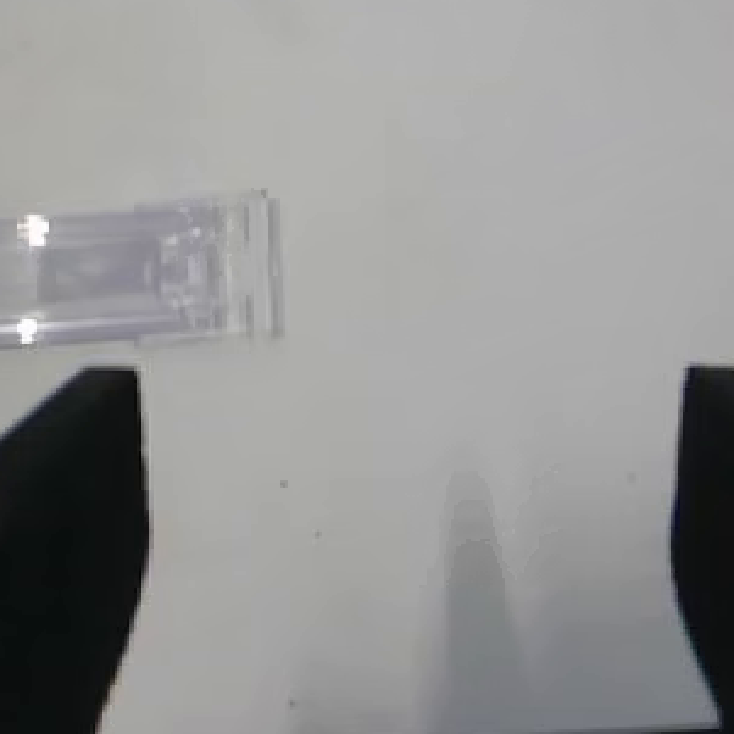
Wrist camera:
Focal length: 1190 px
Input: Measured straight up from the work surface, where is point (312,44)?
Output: 0 mm
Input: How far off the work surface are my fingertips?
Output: 181 mm
